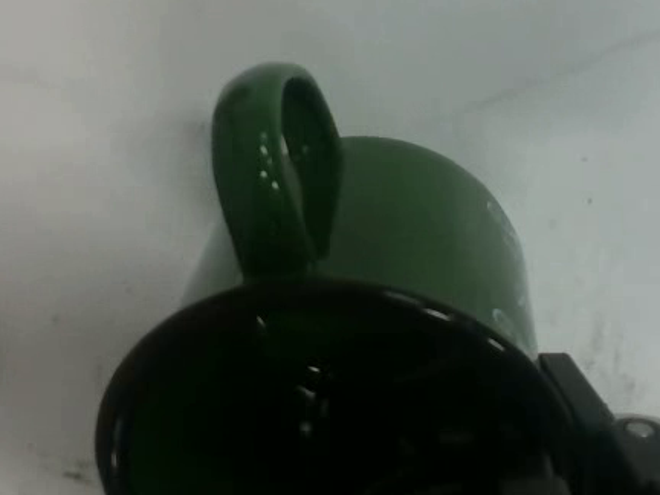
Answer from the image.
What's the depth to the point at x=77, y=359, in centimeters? 31.2 cm or so.
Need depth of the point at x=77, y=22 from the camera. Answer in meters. Roughly 0.277 m from the viewpoint.
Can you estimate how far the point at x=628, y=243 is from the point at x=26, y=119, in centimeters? Straight line: 18.5 cm.
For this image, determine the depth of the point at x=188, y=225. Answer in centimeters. Its depth is about 29.0 cm.
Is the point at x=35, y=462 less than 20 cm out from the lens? no
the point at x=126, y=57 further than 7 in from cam yes
